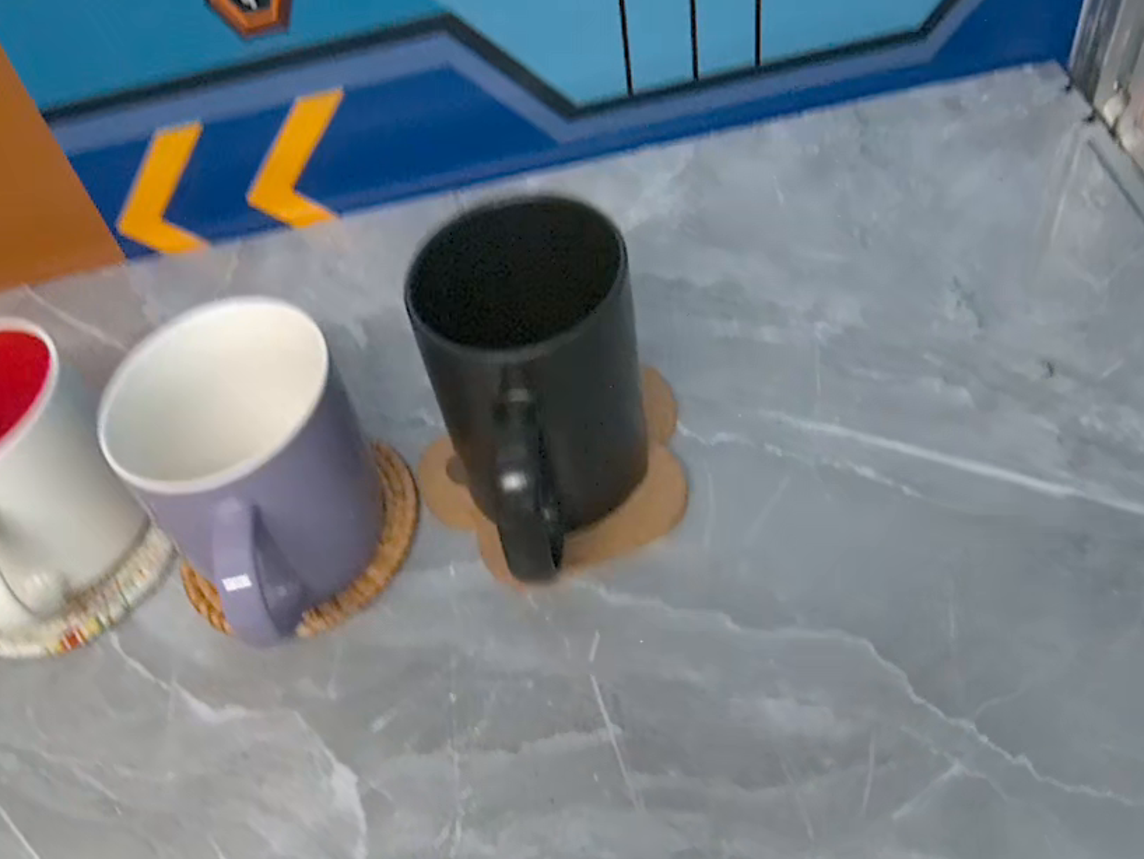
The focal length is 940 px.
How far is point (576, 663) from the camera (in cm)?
36.1
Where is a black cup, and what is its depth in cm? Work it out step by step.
Pixel: (540, 353)
Edge pixels: (441, 411), (640, 360)
Apparent span = √((640 − 441)² + (411 − 360)²) = 205 px
True span ≈ 7.3 cm
Depth = focal length × true span / apparent span = 940 × 7.3 / 205 = 33.5 cm
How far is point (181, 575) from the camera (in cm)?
42.1
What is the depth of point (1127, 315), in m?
0.406
